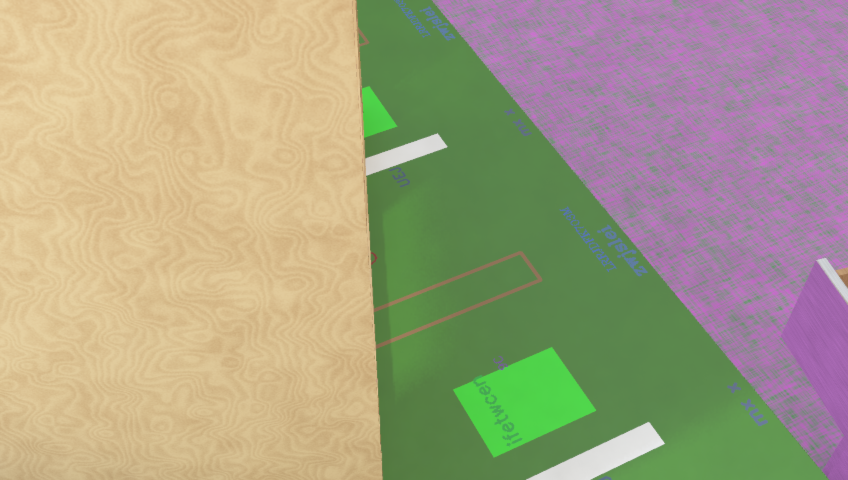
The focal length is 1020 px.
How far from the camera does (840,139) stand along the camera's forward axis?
217.3cm

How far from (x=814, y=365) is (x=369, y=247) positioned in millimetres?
583

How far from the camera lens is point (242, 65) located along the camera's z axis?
34.6 centimetres

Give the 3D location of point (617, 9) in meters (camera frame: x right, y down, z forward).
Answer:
(0.468, -0.558, 2.465)

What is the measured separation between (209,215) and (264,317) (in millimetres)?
71

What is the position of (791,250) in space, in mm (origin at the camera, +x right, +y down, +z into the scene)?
(711, 20, 1973)

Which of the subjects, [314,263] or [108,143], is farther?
[314,263]

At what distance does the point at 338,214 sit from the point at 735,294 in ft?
5.32

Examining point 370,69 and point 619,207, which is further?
point 619,207

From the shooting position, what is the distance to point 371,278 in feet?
2.84

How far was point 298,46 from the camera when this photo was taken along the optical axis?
0.34 metres

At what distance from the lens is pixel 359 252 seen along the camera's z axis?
42.6 centimetres

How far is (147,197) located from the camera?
1.284 feet

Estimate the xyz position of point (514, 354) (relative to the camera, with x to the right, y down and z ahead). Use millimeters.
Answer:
(74, 94, 832)

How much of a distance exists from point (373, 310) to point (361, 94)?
0.26 m

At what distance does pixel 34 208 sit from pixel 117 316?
0.240 ft

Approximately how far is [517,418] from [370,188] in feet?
0.90

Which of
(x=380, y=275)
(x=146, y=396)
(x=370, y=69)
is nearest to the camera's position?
(x=146, y=396)

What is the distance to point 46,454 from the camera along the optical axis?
531 millimetres

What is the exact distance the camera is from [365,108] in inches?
40.34

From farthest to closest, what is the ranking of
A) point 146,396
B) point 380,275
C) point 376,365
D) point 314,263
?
point 380,275, point 376,365, point 146,396, point 314,263

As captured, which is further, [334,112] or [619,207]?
[619,207]

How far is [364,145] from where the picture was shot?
97.1cm
